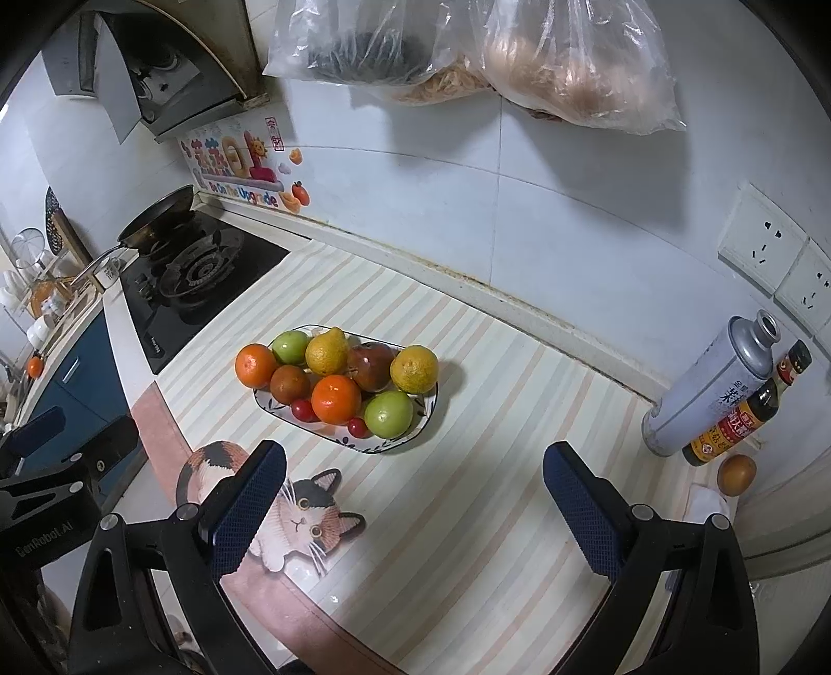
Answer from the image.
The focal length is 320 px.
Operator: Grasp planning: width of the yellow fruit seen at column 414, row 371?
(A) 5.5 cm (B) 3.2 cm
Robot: (A)
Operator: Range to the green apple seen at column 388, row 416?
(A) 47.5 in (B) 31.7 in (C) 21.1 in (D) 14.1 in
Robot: (D)
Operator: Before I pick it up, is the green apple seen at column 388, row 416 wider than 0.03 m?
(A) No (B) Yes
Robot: (B)
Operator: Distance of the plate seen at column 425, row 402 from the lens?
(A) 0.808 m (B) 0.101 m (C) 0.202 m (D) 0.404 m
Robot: (D)
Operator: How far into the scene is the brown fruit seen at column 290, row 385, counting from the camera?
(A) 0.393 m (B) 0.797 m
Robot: (A)
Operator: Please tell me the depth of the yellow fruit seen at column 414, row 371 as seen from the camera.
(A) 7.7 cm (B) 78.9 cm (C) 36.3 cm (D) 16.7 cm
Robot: (C)
